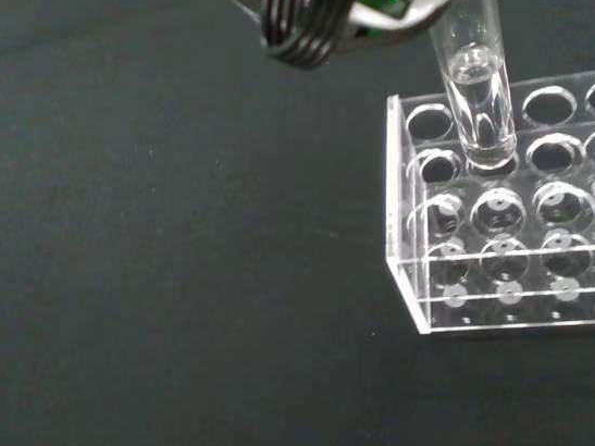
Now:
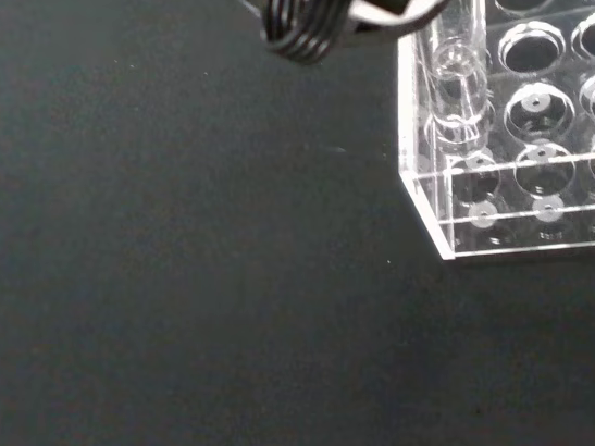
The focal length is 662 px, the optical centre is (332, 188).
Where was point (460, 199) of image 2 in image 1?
[436, 282]
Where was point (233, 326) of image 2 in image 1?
[232, 389]
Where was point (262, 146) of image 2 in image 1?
[265, 228]
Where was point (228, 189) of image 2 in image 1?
[233, 265]
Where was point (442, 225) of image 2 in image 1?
[420, 303]
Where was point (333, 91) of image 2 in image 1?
[329, 183]
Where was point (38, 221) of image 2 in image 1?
[57, 287]
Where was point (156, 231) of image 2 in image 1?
[165, 300]
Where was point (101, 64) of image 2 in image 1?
[123, 149]
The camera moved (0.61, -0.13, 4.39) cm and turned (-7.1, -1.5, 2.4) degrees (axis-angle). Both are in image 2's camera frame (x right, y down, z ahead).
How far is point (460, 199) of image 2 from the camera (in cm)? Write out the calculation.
Same point in image 1: (436, 282)
Lens distortion: small
Corrected for the turn = (436, 282) rotated by (7.1, 1.5, -2.4) degrees = (455, 195)
Parallax in x = 455 − 460 = -5 px, too small to triangulate
Estimated depth ≈ 26.2 cm
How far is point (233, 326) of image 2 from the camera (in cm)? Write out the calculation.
Same point in image 1: (232, 389)
Lens distortion: small
Corrected for the turn = (232, 389) rotated by (7.1, 1.5, -2.4) degrees = (259, 305)
Parallax in x = 259 − 233 = 26 px
Pixels from centre = 259 − 332 = -73 px
Depth = (focal length × move right − pixels from centre × move ahead) / parallax = (662 × 0.61 − (-73) × 4.39) / 26 = (403.82 − (-320.47)) / 26 = 724.29 / 26 = 27.9 cm
